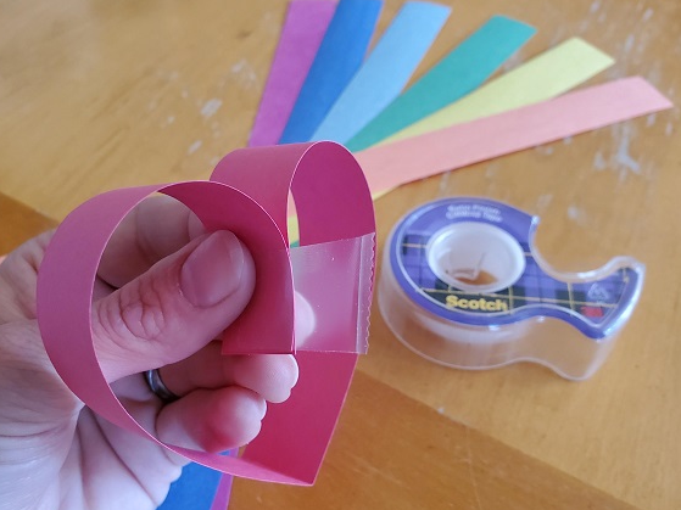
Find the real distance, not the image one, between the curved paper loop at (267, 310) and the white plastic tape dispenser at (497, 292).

About 95 millimetres

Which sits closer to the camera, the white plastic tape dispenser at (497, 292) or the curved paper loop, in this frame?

The curved paper loop

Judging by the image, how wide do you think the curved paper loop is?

About 94 millimetres

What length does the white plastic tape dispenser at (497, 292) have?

About 87 millimetres

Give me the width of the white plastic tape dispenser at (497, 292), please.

About 57 millimetres

